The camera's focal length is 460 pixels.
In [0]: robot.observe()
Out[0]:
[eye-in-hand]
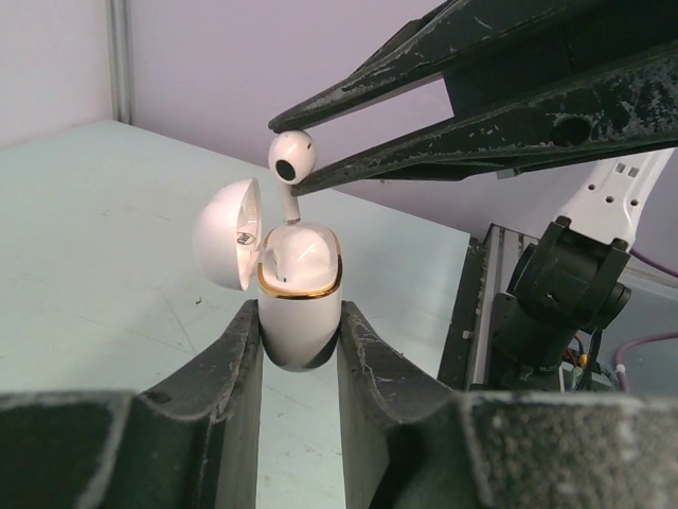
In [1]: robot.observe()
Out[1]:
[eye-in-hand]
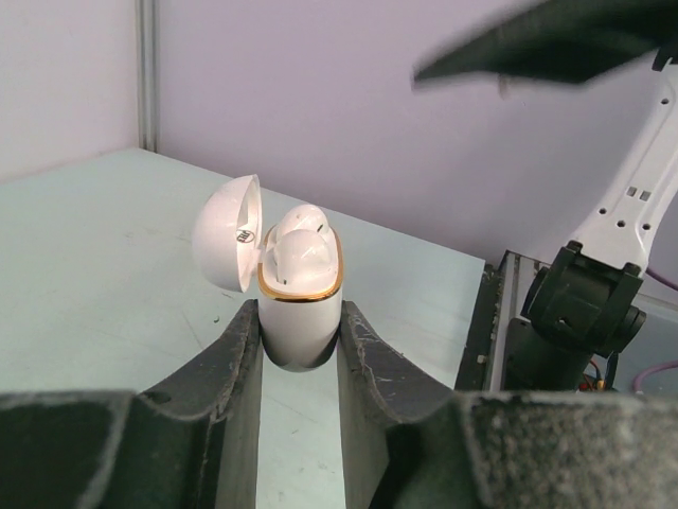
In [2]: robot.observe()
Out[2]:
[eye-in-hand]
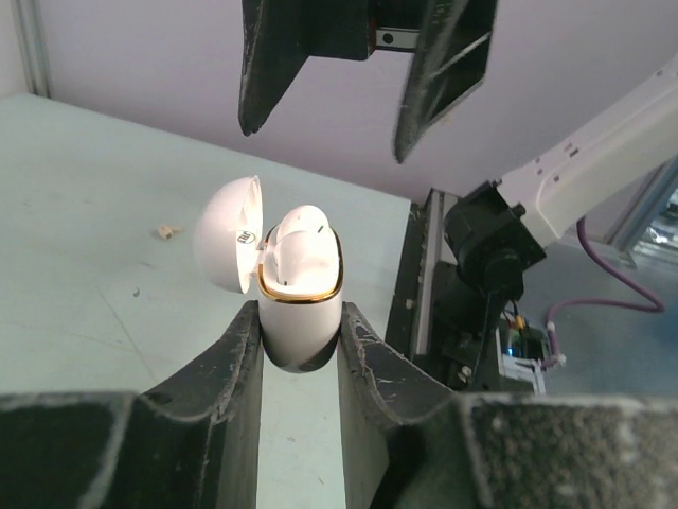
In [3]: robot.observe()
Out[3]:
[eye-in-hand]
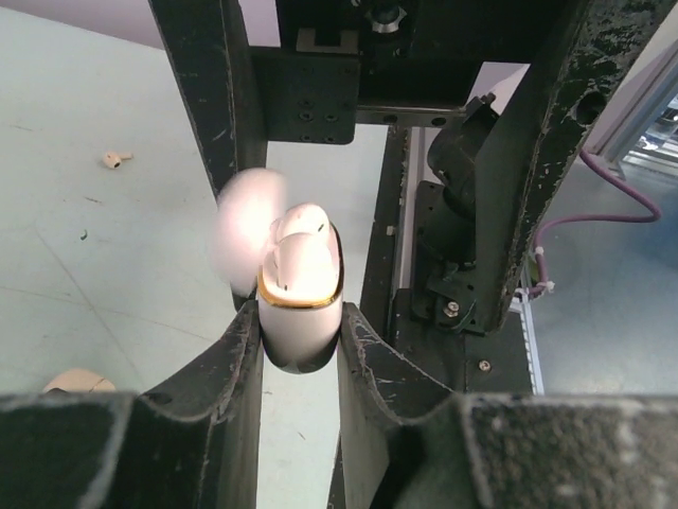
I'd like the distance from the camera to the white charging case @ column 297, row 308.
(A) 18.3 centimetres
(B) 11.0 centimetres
B

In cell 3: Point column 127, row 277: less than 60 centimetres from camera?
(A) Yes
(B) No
A

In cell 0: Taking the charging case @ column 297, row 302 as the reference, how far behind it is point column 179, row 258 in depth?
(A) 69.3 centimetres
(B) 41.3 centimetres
B

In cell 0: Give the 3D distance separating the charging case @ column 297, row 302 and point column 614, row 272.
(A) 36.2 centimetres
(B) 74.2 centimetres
A

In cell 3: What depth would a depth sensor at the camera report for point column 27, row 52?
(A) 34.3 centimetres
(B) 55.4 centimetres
B

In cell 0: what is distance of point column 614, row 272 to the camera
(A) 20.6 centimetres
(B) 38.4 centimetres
B

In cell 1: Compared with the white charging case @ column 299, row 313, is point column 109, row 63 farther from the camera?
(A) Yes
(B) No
A

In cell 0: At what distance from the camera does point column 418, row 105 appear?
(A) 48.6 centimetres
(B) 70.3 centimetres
B

